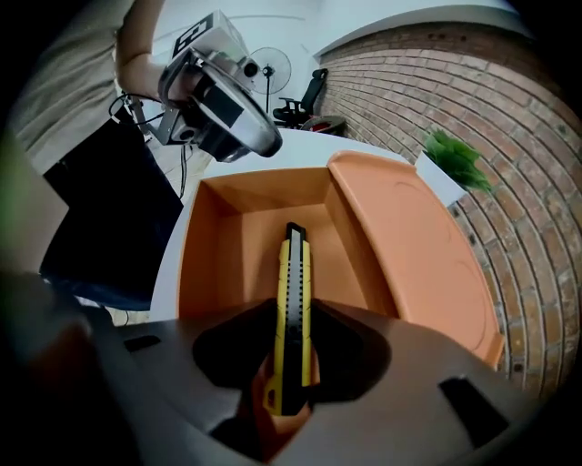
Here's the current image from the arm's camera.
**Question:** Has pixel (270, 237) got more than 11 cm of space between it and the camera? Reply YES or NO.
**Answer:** YES

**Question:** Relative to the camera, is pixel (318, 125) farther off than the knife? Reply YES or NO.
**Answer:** YES

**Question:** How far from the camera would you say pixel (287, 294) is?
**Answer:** 10.6 cm

